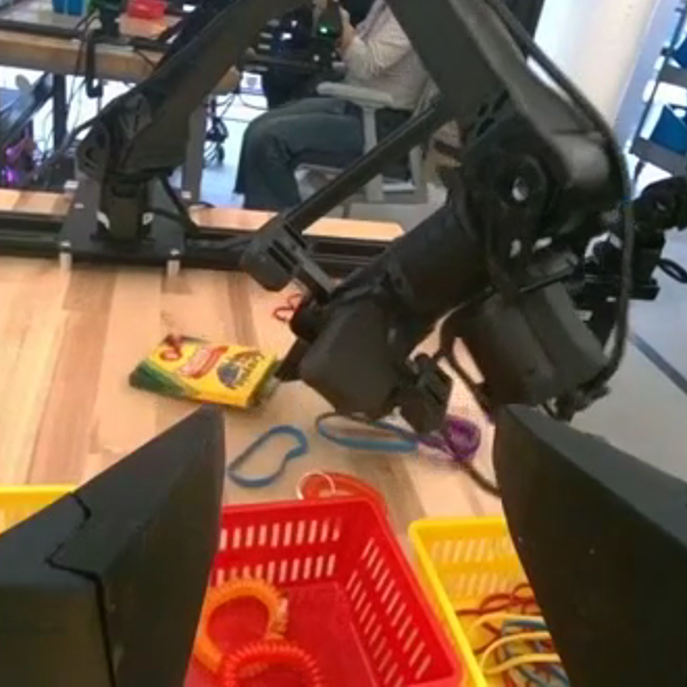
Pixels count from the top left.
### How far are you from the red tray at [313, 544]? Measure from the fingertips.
28 cm

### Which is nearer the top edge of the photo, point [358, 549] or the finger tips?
the finger tips

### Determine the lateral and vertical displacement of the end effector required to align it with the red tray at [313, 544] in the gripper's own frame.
left by 1 cm / down by 19 cm

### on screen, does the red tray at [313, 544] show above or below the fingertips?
below

